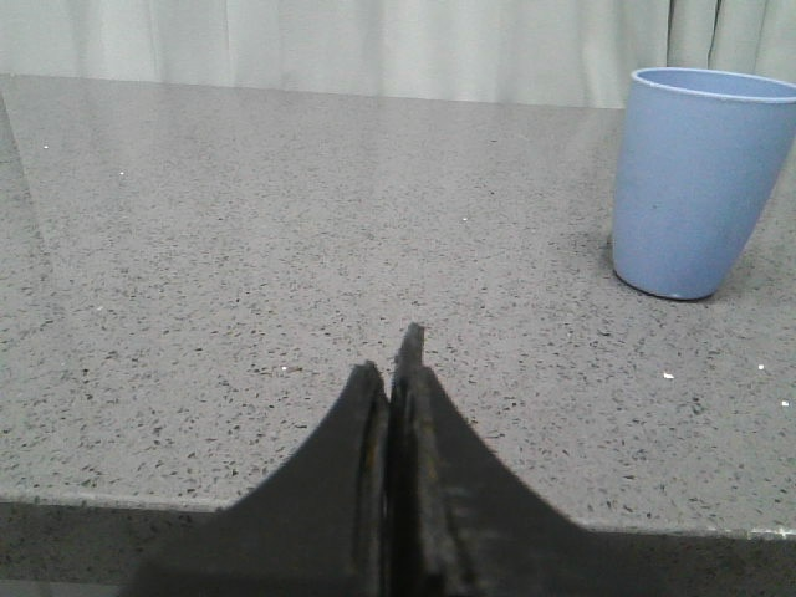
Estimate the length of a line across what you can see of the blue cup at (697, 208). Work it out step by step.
True size: about 12.0 cm
Edge pixels: (684, 298), (718, 71)
Apparent size = sqrt((718 - 684)^2 + (298 - 71)^2) = 230 px
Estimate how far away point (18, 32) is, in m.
0.741
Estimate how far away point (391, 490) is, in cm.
9.6
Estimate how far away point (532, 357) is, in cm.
26.6
